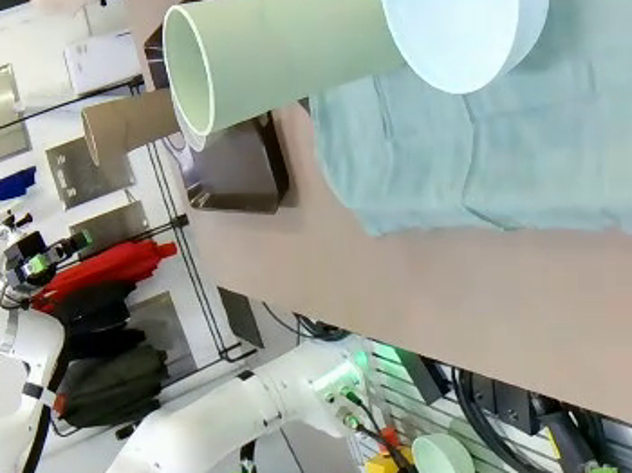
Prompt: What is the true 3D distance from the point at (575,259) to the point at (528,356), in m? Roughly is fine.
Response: About 0.11 m.

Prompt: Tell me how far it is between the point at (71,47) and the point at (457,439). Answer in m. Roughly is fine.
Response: The distance is about 3.87 m.

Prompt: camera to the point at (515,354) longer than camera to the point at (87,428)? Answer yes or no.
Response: no

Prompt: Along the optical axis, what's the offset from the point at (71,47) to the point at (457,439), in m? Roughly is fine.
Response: My estimate is -3.07 m.

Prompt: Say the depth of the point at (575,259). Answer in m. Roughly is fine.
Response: Looks like 0.40 m.

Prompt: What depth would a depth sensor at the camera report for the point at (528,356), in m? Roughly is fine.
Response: The point at (528,356) sits about 0.47 m away.

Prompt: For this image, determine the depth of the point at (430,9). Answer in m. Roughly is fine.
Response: Roughly 0.36 m.

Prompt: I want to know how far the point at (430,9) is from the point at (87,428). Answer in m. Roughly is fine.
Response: They're about 4.61 m apart.

